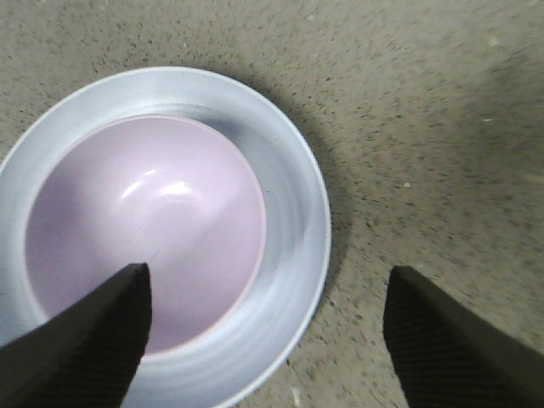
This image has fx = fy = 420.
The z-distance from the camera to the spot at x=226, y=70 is 13 in.
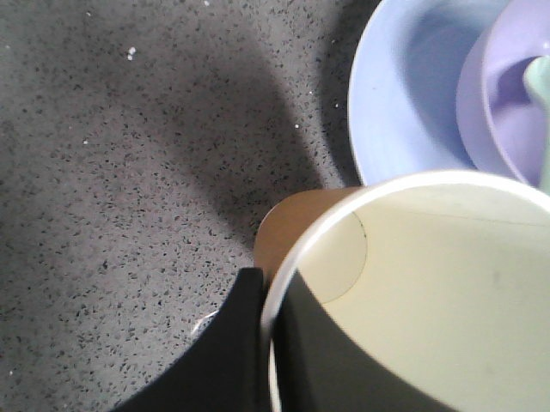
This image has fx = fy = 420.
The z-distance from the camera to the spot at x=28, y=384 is 8 in.
